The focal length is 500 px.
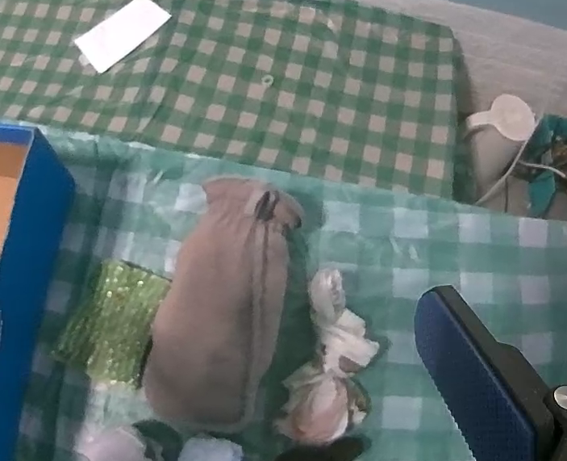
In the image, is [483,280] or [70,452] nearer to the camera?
[70,452]

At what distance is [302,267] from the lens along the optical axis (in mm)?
458

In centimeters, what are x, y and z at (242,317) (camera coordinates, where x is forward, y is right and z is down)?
(38.4, -3.1, 6.8)

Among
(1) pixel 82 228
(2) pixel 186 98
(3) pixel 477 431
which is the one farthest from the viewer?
(2) pixel 186 98

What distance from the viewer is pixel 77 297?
432 millimetres

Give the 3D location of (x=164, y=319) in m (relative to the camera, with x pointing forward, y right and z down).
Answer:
(0.394, -0.095, 0.074)

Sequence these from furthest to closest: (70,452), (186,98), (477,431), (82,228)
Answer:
(186,98) > (82,228) > (70,452) > (477,431)

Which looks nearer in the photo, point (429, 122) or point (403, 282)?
point (403, 282)

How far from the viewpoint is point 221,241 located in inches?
15.94

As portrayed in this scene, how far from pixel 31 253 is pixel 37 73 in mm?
698

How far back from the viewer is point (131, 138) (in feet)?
2.754

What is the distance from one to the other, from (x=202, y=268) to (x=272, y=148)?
50.6 cm

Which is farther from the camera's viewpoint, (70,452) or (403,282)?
(403,282)

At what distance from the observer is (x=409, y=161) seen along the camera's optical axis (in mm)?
877

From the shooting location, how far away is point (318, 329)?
16.36 inches

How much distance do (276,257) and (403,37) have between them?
0.732 m

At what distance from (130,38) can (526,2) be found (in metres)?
0.842

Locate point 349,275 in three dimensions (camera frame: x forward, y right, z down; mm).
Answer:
(459, 61, 42)

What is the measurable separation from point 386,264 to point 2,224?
380mm

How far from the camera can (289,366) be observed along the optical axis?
428 mm

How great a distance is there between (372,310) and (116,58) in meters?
0.748

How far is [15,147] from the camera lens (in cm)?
38.3

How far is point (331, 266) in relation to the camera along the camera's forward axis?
461 mm
